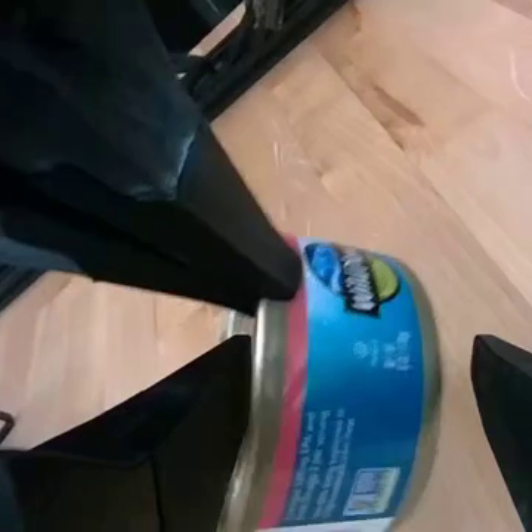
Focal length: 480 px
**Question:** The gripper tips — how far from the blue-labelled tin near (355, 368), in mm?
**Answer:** 15mm

